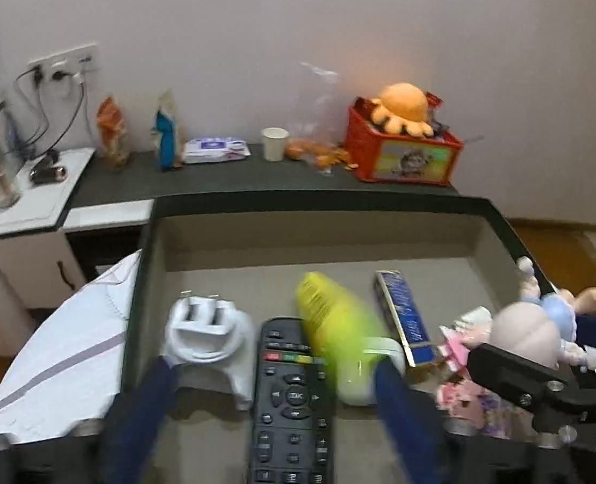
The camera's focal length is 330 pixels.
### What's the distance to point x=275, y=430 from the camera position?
Its depth is about 0.147 m.

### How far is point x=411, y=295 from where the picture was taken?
I'd say 0.244 m.

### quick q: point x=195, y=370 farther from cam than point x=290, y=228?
No

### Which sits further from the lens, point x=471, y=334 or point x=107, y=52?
Point x=107, y=52 lies farther out.

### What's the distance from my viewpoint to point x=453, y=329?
Looks like 0.218 m.

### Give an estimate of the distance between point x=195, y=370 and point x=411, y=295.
Somewhere around 0.170 m.

